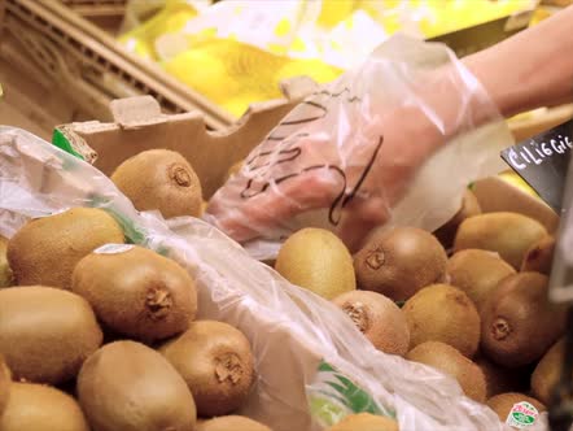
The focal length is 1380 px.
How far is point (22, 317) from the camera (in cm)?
67.4
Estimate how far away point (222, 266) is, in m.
0.793
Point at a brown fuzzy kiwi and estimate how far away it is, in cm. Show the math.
Location: (138, 292)
Endpoints: (74, 269), (195, 314)
Size in pixels = √((195 - 74)² + (314 - 269)²) = 129 px
Physical size ≈ 6.6 cm
Depth = focal length × physical size / size in pixels = 1380 × 6.6 / 129 = 70.6 cm
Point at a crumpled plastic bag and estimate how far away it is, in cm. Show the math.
Location: (367, 152)
Endpoints: (211, 222), (489, 98)
Size in pixels = √((489 - 211)² + (222 - 98)²) = 304 px
Physical size ≈ 19.8 cm
Depth = focal length × physical size / size in pixels = 1380 × 19.8 / 304 = 89.9 cm
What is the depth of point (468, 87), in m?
0.885
